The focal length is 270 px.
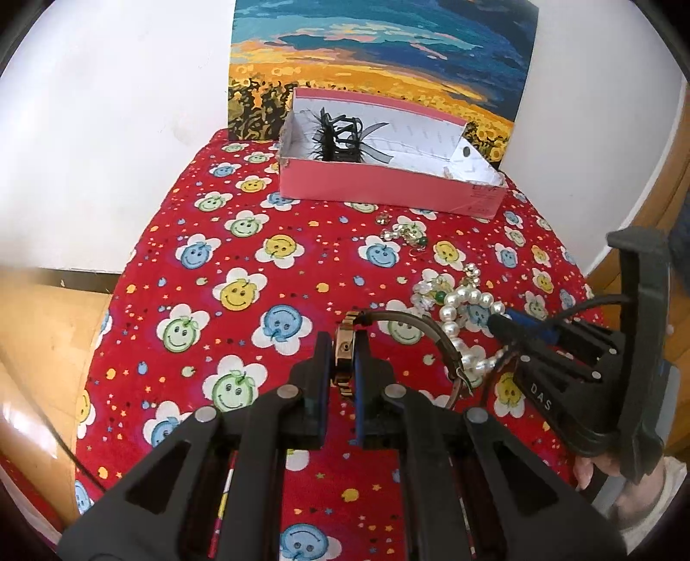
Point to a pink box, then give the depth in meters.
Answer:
[388, 189], 0.261 meters

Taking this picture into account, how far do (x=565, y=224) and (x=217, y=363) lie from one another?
2.969 ft

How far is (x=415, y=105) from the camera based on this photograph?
12.72 inches

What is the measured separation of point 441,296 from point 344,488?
0.160 metres

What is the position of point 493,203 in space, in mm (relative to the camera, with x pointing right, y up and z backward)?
(191, 90, -284)

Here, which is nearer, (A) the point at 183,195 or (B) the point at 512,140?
(A) the point at 183,195

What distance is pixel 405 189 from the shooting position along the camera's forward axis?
26.1cm

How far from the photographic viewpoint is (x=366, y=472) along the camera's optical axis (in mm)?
119

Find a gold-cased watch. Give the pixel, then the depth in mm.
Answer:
(343, 345), 112 mm

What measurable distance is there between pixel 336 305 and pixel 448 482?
0.502 feet

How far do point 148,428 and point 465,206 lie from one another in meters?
0.363

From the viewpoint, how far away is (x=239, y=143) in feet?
1.147

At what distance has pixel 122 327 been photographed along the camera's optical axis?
0.147 m

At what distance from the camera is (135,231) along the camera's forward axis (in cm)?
52.3

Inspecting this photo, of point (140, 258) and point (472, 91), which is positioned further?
point (472, 91)

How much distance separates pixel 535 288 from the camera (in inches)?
9.35

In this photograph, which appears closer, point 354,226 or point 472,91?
point 354,226

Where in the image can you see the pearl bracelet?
(465,300)

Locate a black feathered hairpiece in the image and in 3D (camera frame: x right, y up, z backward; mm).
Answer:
[340,138], at (0, 156, -276)

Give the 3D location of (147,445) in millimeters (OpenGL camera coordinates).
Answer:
(-117, -103, -103)

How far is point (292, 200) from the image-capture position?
0.265 meters
